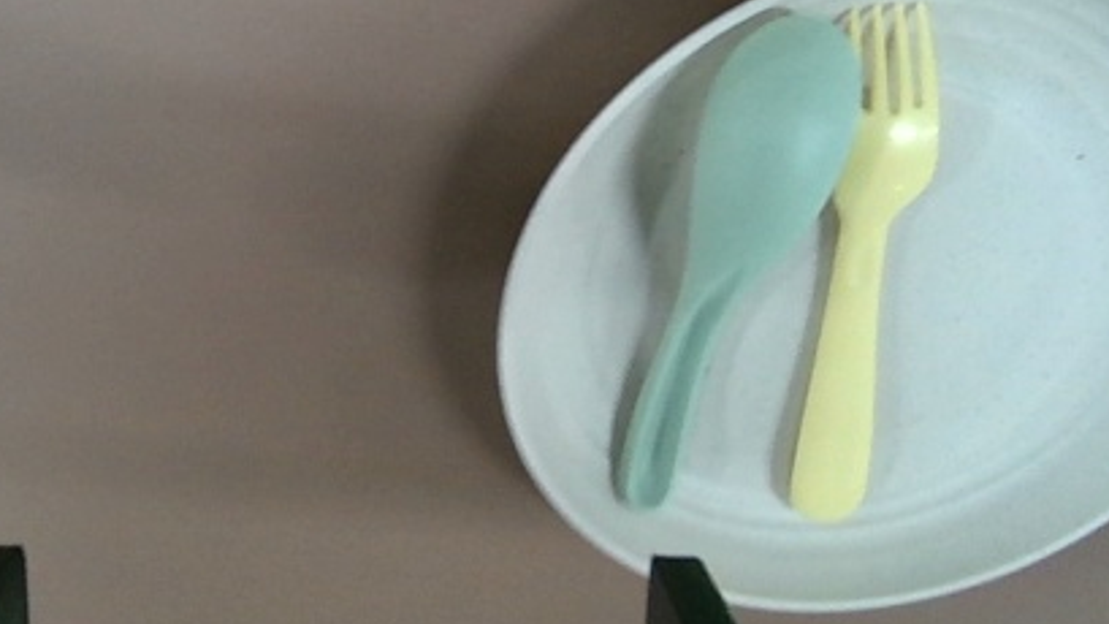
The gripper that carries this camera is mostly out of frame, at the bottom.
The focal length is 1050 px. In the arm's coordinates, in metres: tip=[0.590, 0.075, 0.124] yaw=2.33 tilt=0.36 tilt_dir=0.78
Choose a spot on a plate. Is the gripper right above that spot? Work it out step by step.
Plate: pixel (1075, 294)
Where the gripper would land: (359, 243)
Offset right in the image ≈ 0.198 m
Offset up in the image ≈ -0.020 m
Image right, in the arm's axes = (cos(yaw), sin(yaw)) = (cos(2.33), sin(2.33)) = (-0.688, 0.725)
Image up, in the arm's axes = (-sin(yaw), cos(yaw)) = (-0.725, -0.688)
Move = offset right * image right + offset up * image up = 0.198 * (-0.688, 0.725) + (-0.020) * (-0.725, -0.688) = (-0.122, 0.157) m
Target = tip + move = (0.590, 0.075) + (-0.122, 0.157) = (0.468, 0.232) m
Length of the move = sqrt((-0.122)^2 + 0.157^2) = 0.199 m
Lined up (within 0.02 m)? 0.199 >= 0.02, so no
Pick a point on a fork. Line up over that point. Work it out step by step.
Fork: pixel (893, 158)
Where the gripper would land: (359, 243)
Offset right in the image ≈ 0.131 m
Offset up in the image ≈ 0.029 m
Image right, in the arm's axes = (cos(yaw), sin(yaw)) = (cos(2.33), sin(2.33)) = (-0.688, 0.725)
Image up, in the arm's axes = (-sin(yaw), cos(yaw)) = (-0.725, -0.688)
Move = offset right * image right + offset up * image up = 0.131 * (-0.688, 0.725) + 0.029 * (-0.725, -0.688) = (-0.111, 0.075) m
Target = tip + move = (0.590, 0.075) + (-0.111, 0.075) = (0.479, 0.150) m
Length of the move = sqrt((-0.111)^2 + 0.075^2) = 0.134 m
Lined up before moving (within 0.02 m)? 0.134 >= 0.02, so no
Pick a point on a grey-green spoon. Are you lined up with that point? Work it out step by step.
Grey-green spoon: pixel (784, 96)
Where the gripper would land: (359, 243)
Offset right in the image ≈ 0.099 m
Offset up in the image ≈ 0.048 m
Image right, in the arm's axes = (cos(yaw), sin(yaw)) = (cos(2.33), sin(2.33)) = (-0.688, 0.725)
Image up, in the arm's axes = (-sin(yaw), cos(yaw)) = (-0.725, -0.688)
Move = offset right * image right + offset up * image up = 0.099 * (-0.688, 0.725) + 0.048 * (-0.725, -0.688) = (-0.103, 0.039) m
Target = tip + move = (0.590, 0.075) + (-0.103, 0.039) = (0.487, 0.114) m
Length of the move = sqrt((-0.103)^2 + 0.039^2) = 0.110 m
Lined up (within 0.02 m)? 0.110 >= 0.02, so no
